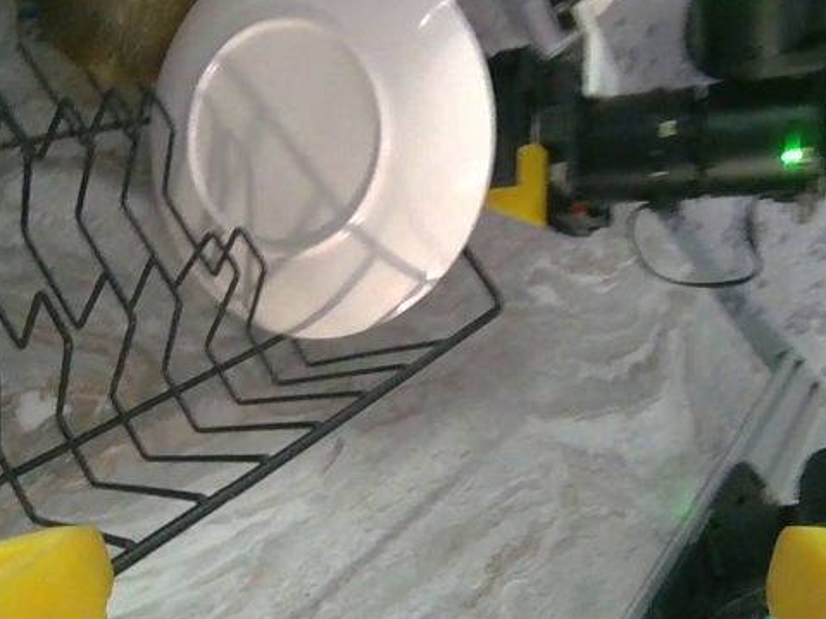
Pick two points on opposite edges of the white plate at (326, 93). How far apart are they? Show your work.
Actual span: about 17.8 cm
Edges: (191, 233), (469, 26)
Apparent span = sqrt((469 - 191)^2 + (233 - 26)^2) = 347 px
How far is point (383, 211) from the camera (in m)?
0.315
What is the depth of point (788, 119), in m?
0.301
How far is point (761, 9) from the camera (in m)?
0.280
